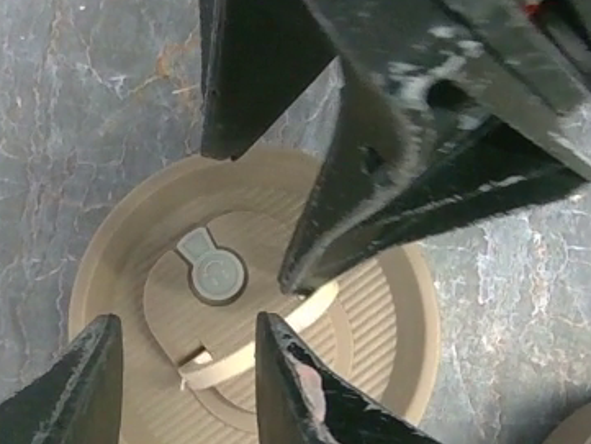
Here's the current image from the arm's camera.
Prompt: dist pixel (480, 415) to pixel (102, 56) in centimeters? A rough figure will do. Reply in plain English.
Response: The distance is about 21 cm.

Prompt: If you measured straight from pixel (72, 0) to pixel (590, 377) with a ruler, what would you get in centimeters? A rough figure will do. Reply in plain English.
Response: It comes to 26 cm.

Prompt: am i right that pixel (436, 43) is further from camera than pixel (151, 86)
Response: No.

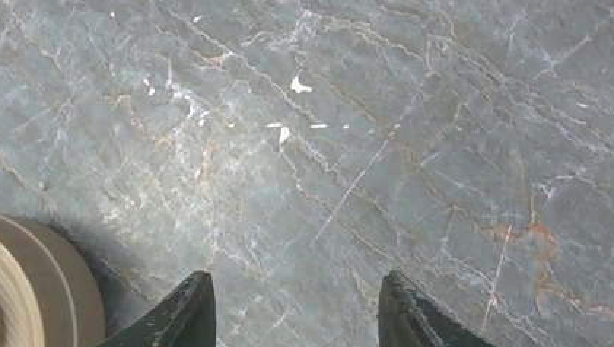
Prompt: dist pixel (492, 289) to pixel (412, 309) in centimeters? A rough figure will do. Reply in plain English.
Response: The distance is about 19 cm.

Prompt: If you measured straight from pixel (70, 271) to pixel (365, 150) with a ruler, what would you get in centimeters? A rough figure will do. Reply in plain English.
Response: It comes to 15 cm.

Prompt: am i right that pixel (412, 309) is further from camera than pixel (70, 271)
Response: No.

